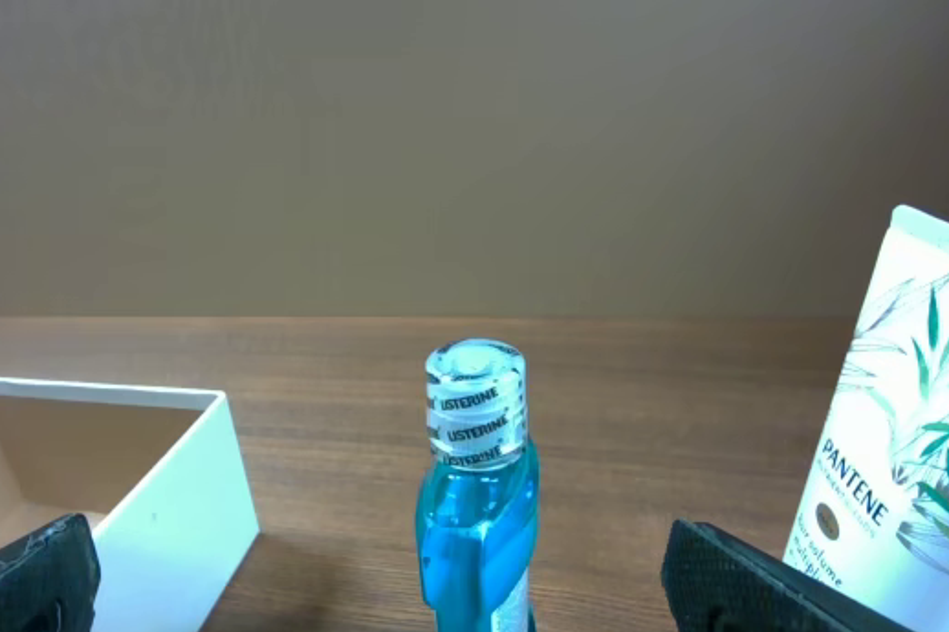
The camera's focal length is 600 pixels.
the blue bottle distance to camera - 17 centimeters
